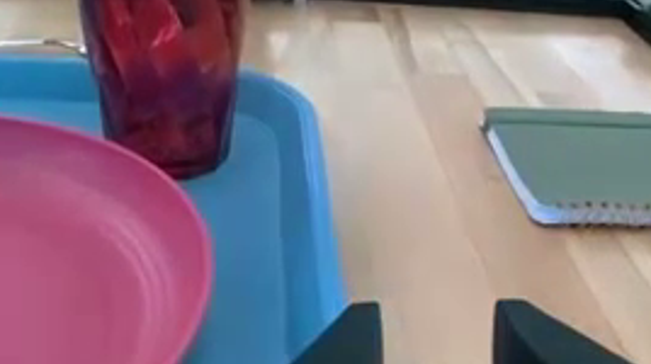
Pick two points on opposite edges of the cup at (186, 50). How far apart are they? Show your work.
True span ~ 7.2 cm
Endpoints: (88, 50), (241, 50)
Span in the image = 241 - 88 = 153 px
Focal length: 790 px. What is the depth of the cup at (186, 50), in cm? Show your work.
Distance from the camera = focal length * true span / span in the image = 790 * 7.2 / 153 = 37.2 cm
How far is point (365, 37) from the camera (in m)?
0.639
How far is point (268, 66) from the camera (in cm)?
56.5
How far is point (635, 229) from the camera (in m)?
0.428
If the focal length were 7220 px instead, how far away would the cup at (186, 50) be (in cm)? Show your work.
Distance from the camera = focal length * true span / span in the image = 7220 * 7.2 / 153 = 339.8 cm
